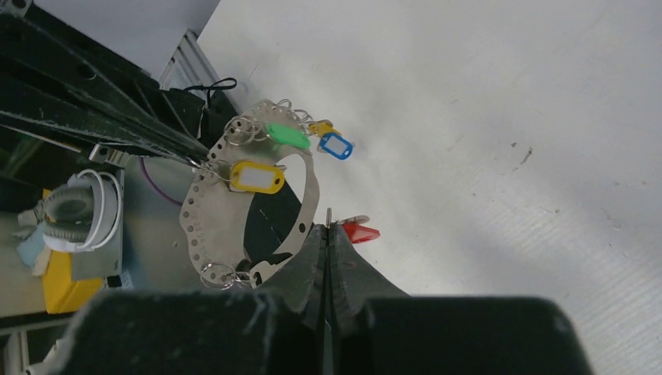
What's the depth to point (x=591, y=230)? 282 millimeters
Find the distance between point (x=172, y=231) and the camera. 651 millimeters
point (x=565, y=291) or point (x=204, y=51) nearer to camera point (x=565, y=291)
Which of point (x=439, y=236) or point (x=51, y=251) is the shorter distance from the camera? point (x=439, y=236)
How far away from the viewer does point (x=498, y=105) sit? 336 millimeters
